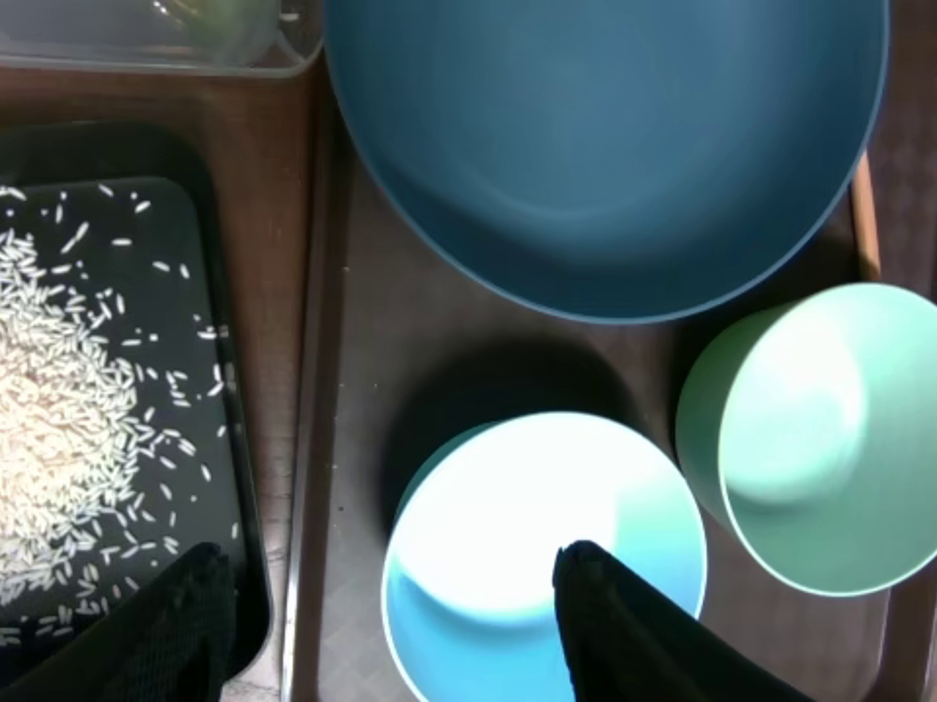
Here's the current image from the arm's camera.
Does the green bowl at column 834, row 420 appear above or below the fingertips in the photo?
Above

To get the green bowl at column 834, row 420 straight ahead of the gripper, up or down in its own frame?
Down

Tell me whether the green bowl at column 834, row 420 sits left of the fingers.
No

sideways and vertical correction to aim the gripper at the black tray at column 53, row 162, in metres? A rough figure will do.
0.12 meters left, 0.03 meters up

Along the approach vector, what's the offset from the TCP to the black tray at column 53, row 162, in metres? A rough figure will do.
0.16 meters

